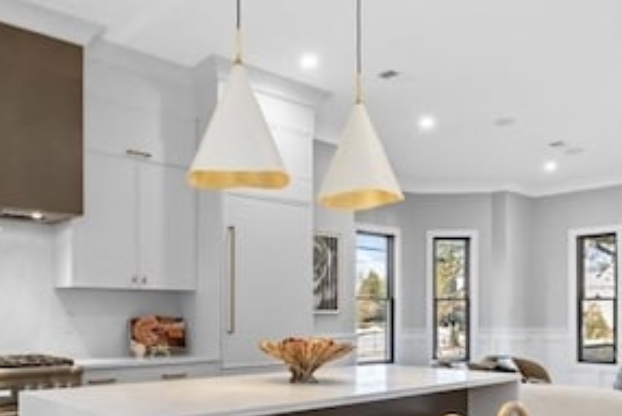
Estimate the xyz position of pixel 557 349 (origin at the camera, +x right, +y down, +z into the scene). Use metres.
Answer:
(3.13, 1.83, 8.67)

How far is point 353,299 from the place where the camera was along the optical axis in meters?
6.32

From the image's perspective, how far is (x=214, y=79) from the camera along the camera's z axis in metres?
4.74

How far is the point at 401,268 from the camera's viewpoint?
27.5 ft

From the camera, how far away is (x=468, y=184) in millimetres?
8711

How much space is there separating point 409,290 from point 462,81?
3.68m

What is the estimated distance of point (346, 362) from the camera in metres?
6.53

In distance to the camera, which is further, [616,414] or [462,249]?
[462,249]

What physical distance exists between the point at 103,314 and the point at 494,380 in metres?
2.64

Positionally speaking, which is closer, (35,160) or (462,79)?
(35,160)

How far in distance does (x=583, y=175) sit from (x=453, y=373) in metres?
5.89

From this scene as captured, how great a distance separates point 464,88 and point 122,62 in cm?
255

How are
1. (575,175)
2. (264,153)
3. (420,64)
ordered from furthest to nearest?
(575,175) > (420,64) > (264,153)

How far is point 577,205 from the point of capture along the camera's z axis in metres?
8.83

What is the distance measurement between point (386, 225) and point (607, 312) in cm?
293

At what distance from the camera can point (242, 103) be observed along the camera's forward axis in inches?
109

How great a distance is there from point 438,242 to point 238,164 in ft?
20.7

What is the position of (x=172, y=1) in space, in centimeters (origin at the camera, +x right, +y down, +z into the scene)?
(-77, -112, 390)

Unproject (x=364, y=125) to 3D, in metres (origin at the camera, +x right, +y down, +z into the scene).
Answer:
(0.24, -0.36, 3.20)

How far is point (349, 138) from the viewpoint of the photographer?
10.5ft

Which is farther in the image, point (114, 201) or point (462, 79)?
point (462, 79)

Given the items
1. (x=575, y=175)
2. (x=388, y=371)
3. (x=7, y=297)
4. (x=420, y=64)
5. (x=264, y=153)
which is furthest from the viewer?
(x=575, y=175)

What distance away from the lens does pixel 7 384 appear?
3424mm
